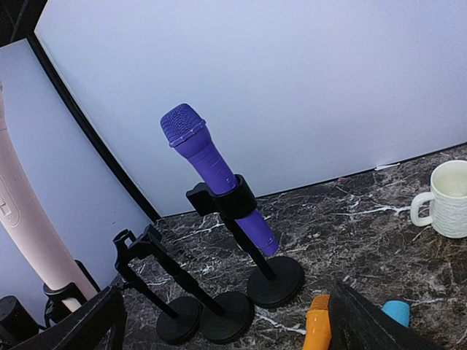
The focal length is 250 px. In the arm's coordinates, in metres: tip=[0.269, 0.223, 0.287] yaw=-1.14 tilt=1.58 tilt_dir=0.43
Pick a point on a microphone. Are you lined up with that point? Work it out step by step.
Microphone: pixel (185, 130)
Spot straight below the gripper: below the image
Error right in the image ≈ -0.030 m
Error up in the image ≈ 0.191 m
Image right, in the arm's axes = (cos(yaw), sin(yaw)) = (cos(-1.14), sin(-1.14)) = (0.418, -0.909)
Image up, in the arm's axes = (-sin(yaw), cos(yaw)) = (0.909, 0.418)
Move = error right × image right + error up × image up = -0.030 × (0.418, -0.909) + 0.191 × (0.909, 0.418) = (0.161, 0.107) m
Goal = tip + move = (0.269, 0.223) + (0.161, 0.107) = (0.430, 0.330) m
Distance to move = √(0.161² + 0.107²) = 0.193 m
Lined up (within 0.02 m)? 0.193 ≥ 0.02, so no
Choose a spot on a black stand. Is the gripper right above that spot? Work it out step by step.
Black stand: pixel (276, 281)
Spot straight below the gripper: below the image
Error right in the image ≈ -0.050 m
Error up in the image ≈ 0.229 m
Image right, in the arm's axes = (cos(yaw), sin(yaw)) = (cos(-1.14), sin(-1.14)) = (0.418, -0.909)
Image up, in the arm's axes = (-sin(yaw), cos(yaw)) = (0.909, 0.418)
Move = error right × image right + error up × image up = -0.050 × (0.418, -0.909) + 0.229 × (0.909, 0.418) = (0.187, 0.141) m
Goal = tip + move = (0.269, 0.223) + (0.187, 0.141) = (0.456, 0.364) m
Distance to move = √(0.187² + 0.141²) = 0.234 m
Lined up (within 0.02 m)? 0.234 ≥ 0.02, so no
